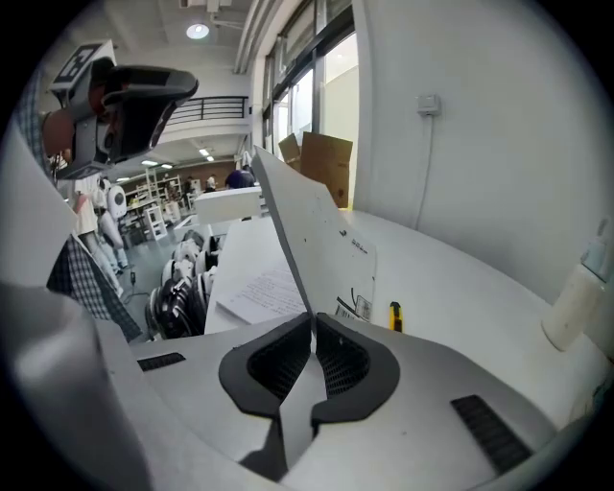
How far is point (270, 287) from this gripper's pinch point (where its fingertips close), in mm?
113

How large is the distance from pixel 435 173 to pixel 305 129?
1.75 metres

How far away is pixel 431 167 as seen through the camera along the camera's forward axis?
16.48 inches

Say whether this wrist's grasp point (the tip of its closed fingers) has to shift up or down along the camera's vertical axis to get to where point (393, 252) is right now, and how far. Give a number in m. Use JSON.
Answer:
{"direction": "up", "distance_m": 0.033}

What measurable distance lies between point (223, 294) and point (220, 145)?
6495mm

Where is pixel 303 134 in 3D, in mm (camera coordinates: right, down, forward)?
(-47, -530, 602)

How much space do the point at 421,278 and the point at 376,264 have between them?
90mm

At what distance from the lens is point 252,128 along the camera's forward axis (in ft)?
9.80

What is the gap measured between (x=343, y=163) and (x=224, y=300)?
2.971 ft

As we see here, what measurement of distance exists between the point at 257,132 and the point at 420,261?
439.0 cm

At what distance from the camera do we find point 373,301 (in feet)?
0.61

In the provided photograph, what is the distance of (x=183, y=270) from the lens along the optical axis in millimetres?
769

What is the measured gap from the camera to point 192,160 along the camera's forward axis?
463.1 cm

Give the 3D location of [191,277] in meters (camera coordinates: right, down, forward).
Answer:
(-0.823, 0.227, 0.796)

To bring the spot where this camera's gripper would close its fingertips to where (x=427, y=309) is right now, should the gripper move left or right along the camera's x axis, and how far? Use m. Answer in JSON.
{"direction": "right", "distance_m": 0.168}

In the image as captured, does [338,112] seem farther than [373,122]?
Yes

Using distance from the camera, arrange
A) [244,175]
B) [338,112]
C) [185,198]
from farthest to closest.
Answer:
[185,198], [244,175], [338,112]

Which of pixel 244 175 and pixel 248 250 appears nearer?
pixel 248 250

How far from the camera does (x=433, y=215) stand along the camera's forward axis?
462 millimetres

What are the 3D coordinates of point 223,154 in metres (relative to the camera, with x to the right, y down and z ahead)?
(-3.831, -3.794, 4.990)

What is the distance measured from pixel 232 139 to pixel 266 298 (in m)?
6.03

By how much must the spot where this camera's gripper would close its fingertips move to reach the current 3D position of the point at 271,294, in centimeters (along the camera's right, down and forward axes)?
(-5.1, 1.7, 8.2)

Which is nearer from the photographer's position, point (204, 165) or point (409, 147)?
point (409, 147)

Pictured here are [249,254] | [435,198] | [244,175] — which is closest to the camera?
[249,254]

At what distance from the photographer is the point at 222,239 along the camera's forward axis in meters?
1.18

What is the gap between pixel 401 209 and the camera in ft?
1.89

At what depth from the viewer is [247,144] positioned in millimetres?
3858
